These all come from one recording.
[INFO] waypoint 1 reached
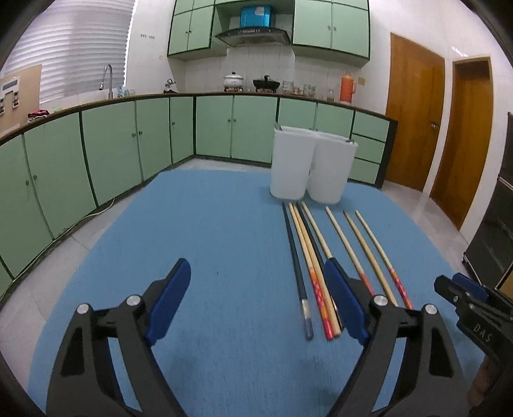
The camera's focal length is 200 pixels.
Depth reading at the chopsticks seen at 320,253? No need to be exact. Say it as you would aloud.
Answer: Twenty-four centimetres.
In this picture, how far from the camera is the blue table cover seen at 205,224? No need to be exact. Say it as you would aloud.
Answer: Twenty-eight centimetres.
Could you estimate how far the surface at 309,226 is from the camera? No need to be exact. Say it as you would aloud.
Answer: Thirty centimetres.
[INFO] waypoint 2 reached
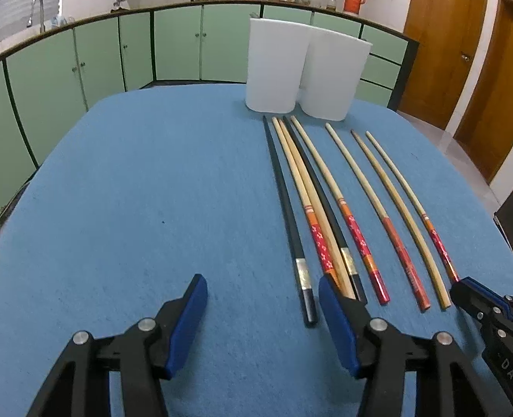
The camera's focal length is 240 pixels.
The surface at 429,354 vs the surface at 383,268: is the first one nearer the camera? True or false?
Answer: True.
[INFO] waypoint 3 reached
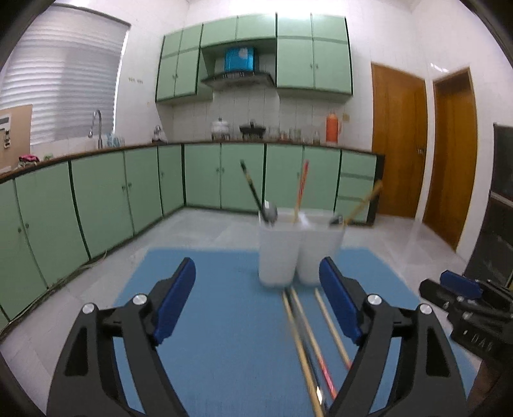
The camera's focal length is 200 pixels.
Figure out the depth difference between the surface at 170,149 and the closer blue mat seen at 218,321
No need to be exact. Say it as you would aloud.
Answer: One hundred fifty-eight centimetres.
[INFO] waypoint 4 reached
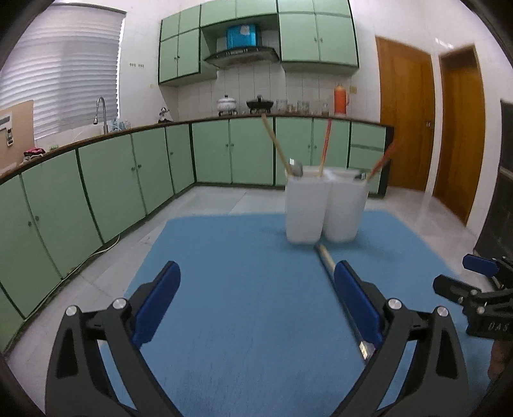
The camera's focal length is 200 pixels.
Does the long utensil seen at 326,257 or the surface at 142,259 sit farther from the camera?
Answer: The surface at 142,259.
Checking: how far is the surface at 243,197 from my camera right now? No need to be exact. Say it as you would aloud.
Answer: One hundred ninety-four centimetres.
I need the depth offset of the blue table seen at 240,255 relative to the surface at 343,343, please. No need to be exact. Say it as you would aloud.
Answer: Sixteen centimetres.
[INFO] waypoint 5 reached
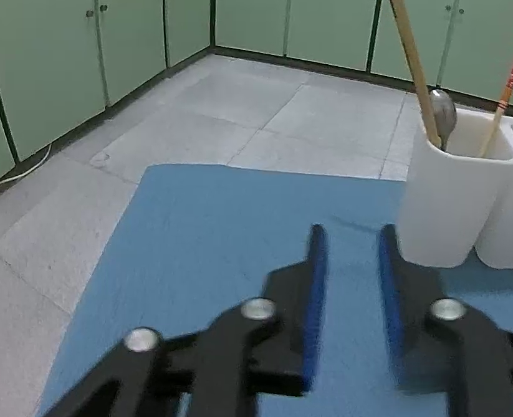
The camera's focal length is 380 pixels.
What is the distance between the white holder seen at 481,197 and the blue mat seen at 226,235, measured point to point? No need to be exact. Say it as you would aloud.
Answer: Twenty-two centimetres.
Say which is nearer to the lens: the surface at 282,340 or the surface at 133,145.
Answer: The surface at 282,340.
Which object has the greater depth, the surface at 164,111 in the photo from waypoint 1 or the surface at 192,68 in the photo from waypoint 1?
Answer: The surface at 192,68 in the photo from waypoint 1.
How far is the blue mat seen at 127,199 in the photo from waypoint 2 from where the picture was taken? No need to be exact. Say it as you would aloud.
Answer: Seventeen centimetres.
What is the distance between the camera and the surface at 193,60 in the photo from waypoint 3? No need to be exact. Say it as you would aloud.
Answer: One hundred seventy-eight centimetres.
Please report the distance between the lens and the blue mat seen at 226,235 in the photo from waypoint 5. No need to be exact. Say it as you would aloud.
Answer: Thirty-six centimetres.
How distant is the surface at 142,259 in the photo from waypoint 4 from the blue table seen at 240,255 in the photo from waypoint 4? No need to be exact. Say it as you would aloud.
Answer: One hundred four centimetres.
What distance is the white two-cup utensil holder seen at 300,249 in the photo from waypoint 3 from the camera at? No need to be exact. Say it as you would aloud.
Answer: Thirty-three centimetres.
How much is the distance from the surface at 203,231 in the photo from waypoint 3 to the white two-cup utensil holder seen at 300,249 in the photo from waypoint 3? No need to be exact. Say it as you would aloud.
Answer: One hundred fifty-one centimetres.
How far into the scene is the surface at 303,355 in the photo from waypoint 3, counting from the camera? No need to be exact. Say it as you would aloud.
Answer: Twenty centimetres.
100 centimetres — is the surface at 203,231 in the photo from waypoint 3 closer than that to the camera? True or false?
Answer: False.
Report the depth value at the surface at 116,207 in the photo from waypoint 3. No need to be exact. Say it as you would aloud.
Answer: One hundred twenty-three centimetres.
